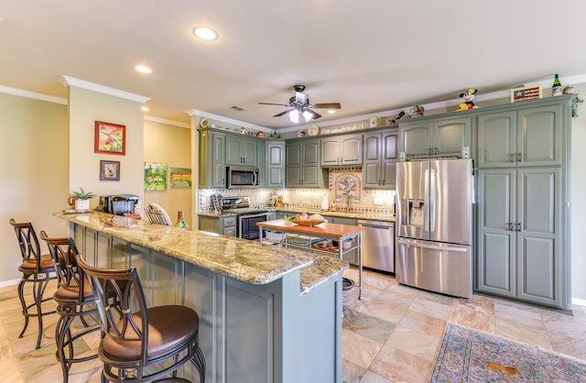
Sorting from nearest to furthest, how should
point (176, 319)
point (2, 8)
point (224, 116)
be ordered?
1. point (176, 319)
2. point (2, 8)
3. point (224, 116)

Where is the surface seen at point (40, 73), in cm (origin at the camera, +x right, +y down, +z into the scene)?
(-294, -137, 308)

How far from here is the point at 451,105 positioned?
3.99 m

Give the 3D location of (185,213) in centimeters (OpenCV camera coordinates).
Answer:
(-224, 45, 550)

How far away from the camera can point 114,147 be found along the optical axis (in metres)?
3.62

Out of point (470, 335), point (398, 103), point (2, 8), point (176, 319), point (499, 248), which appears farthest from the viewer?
point (398, 103)

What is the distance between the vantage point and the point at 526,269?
3166mm

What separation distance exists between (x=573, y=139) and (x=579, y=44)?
129cm

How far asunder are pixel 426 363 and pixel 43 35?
4250mm

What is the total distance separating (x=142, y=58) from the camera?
2689mm

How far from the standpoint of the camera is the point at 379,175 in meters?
4.56

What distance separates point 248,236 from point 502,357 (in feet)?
12.5

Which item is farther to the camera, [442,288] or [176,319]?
[442,288]

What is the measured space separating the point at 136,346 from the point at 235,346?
45cm

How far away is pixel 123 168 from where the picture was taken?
12.2 ft

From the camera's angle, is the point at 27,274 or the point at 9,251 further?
the point at 9,251

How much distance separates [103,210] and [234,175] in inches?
88.7

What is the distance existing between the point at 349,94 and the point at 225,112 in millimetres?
2217

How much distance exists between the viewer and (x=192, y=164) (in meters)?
4.75

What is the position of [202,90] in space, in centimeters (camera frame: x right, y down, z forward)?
(-123, -138, 361)

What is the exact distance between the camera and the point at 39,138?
3842 millimetres

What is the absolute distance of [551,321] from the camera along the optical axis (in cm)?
280
